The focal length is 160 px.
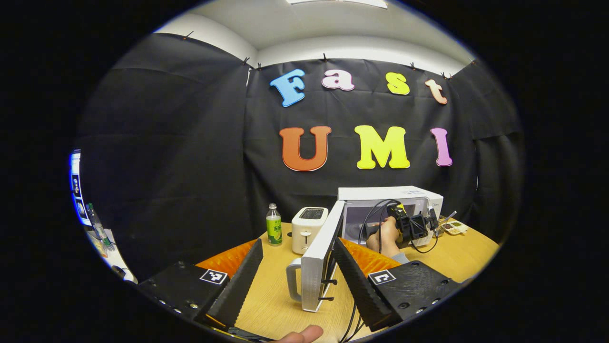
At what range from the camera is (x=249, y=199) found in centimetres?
89.3

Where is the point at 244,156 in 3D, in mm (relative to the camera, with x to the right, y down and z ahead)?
(-370, -117, 899)

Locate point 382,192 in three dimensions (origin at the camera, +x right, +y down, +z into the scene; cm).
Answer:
(32.4, 8.7, 56.0)

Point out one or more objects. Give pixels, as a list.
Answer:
- open door (318, 272)

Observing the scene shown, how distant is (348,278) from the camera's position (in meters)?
0.085

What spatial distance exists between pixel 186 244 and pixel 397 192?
40.69 inches

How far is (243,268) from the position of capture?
80 mm

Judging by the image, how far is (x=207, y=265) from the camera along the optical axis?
0.239 ft

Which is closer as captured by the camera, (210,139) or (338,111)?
(210,139)

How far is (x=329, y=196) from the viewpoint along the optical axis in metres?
0.834

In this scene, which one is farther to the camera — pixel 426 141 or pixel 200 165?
pixel 426 141

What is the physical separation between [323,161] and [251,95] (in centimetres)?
75.1

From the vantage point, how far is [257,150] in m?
0.887

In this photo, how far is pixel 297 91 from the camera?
898 millimetres

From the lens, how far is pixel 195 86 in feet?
1.858

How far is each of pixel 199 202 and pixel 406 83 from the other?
63.19 inches

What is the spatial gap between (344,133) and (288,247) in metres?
0.736

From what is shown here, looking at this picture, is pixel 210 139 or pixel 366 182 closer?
pixel 210 139
